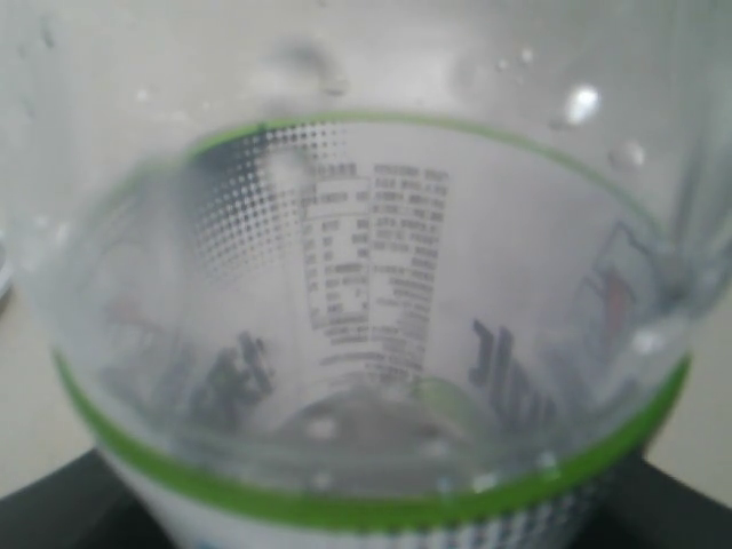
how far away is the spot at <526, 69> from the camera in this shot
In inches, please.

15.2 inches

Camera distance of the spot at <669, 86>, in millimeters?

362 millimeters

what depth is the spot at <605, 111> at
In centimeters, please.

35.1 centimeters

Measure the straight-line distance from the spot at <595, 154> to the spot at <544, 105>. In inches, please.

2.0 inches

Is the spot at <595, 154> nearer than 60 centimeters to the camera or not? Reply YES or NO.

YES

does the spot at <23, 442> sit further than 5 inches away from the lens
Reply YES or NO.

YES

